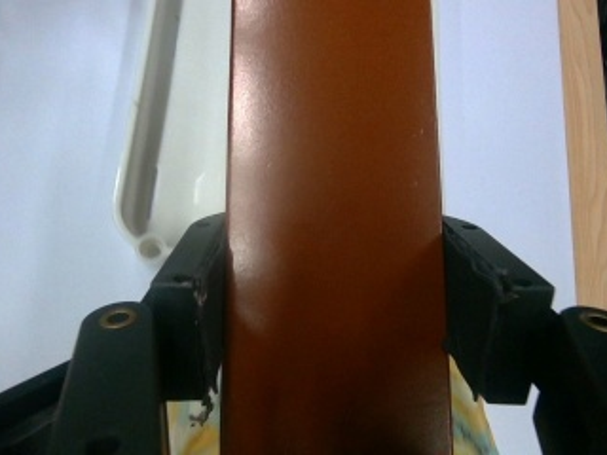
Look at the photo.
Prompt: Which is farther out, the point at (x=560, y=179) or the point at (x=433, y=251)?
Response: The point at (x=560, y=179)

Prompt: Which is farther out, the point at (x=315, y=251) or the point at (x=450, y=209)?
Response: The point at (x=450, y=209)

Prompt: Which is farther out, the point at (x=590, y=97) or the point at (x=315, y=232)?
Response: The point at (x=590, y=97)

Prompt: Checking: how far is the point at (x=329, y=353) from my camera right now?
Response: 7.8cm

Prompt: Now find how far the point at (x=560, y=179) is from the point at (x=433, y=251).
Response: 35.5cm

